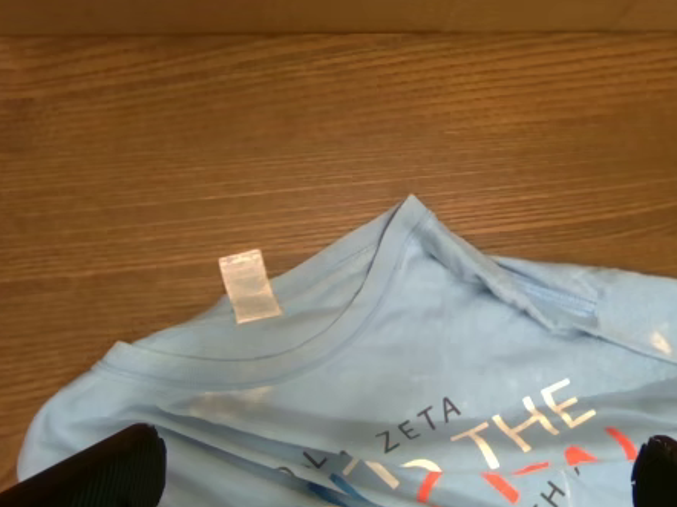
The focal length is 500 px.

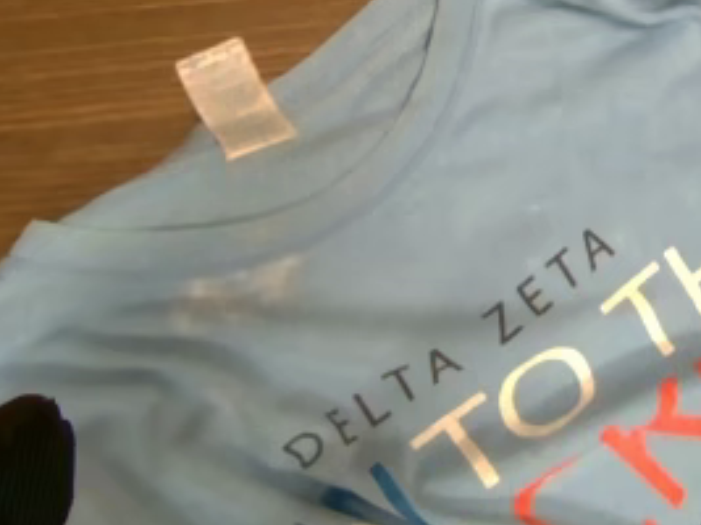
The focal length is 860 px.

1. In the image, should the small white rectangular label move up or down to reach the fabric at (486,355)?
Down
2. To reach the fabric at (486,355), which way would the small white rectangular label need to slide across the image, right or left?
Right
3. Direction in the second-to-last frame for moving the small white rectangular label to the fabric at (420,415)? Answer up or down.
Down
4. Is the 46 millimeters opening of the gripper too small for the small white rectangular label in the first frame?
No
